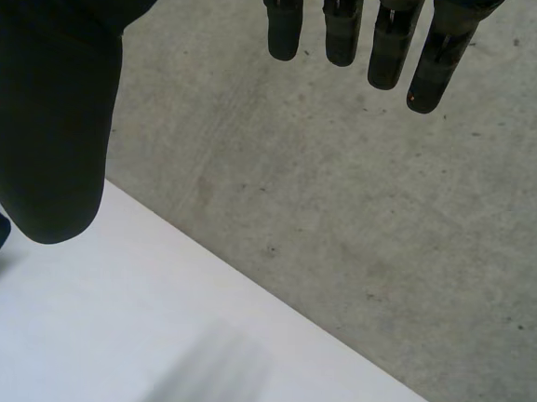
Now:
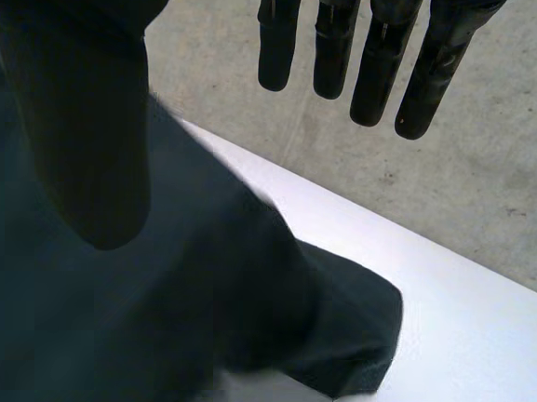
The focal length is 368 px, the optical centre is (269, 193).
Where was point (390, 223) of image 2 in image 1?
[266, 295]
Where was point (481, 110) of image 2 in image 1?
[355, 204]
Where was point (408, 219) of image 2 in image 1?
[283, 291]
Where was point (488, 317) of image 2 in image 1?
[334, 401]
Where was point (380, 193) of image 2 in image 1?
[261, 263]
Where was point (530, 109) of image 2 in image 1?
[392, 211]
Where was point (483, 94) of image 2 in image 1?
[357, 191]
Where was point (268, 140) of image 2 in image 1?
[161, 195]
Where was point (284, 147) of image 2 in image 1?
[176, 205]
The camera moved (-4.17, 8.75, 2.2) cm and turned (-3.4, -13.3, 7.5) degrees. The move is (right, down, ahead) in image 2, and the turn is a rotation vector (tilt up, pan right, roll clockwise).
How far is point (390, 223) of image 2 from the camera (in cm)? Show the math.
Same point in image 1: (266, 295)
Lens distortion: small
Without the rotation = (266, 295) rotated by (3.4, 13.3, -7.5) degrees = (364, 268)
Shift in y = 268 − 223 = 45 px
Pixels from centre = 268 − 193 = 75 px
Depth = (focal length × move down − pixels from centre × move ahead) / shift = (368 × 8.75 − 75 × 2.2) / 45 = (3220 − 165) / 45 = 3055 / 45 = 67.9 cm
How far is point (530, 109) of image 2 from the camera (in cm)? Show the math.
Same point in image 1: (392, 211)
Lens distortion: small
Without the rotation = (392, 211) rotated by (3.4, 13.3, -7.5) degrees = (497, 166)
Shift in y = 166 − 109 = 57 px
Pixels from centre = 166 − 193 = -27 px
Depth = (focal length × move down − pixels from centre × move ahead) / shift = (368 × 8.75 − (-27) × 2.2) / 57 = (3220 − (-59.4)) / 57 = 3279.4 / 57 = 57.5 cm
